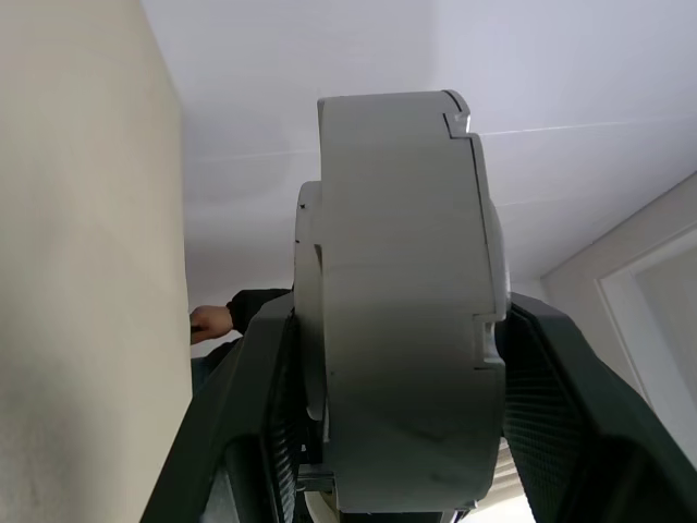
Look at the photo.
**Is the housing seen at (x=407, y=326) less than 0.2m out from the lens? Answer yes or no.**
yes

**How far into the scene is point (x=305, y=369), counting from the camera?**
0.083m

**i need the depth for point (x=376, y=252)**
0.075m

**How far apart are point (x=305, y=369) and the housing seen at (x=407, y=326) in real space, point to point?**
0.024m

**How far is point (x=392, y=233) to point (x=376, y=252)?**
0.005m

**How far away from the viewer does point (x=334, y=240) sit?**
0.077m

